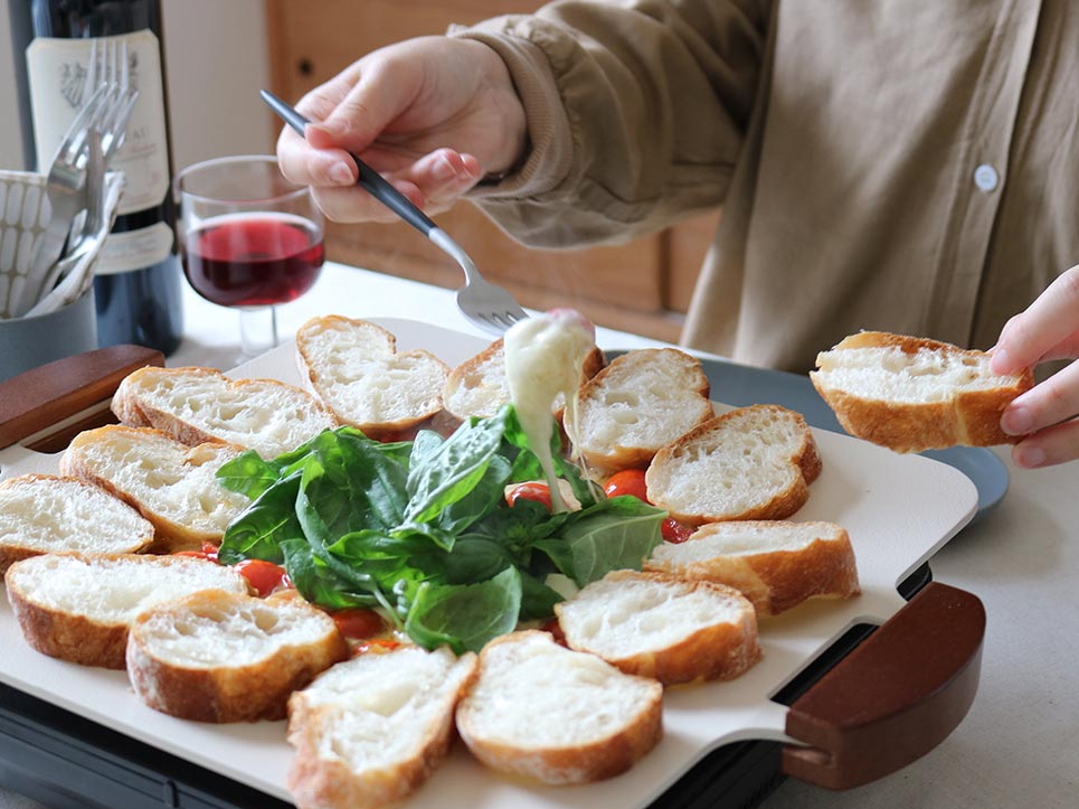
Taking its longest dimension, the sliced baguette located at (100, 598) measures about 8.0 cm.
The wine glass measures 7.2 cm across.
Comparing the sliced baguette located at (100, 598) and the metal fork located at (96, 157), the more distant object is the metal fork.
